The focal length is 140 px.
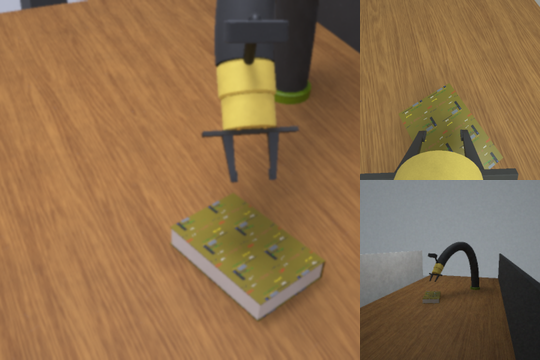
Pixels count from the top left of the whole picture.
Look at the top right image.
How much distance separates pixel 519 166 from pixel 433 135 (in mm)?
175

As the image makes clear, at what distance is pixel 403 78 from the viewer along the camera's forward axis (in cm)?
34.8

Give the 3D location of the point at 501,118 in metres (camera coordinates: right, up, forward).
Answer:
(0.112, -0.061, 0.305)

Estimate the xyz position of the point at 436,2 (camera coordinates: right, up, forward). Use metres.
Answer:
(-0.041, 0.281, 0.446)

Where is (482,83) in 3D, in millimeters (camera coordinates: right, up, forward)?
(80, 16, 337)

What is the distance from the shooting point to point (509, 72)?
0.346m

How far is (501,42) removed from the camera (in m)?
0.381

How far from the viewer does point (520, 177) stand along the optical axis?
0.264 meters

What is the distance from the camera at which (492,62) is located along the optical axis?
1.176ft

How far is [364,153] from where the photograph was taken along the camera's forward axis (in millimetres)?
290

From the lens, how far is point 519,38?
38.4 cm

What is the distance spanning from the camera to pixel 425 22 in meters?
0.414

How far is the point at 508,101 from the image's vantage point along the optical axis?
31.9 centimetres
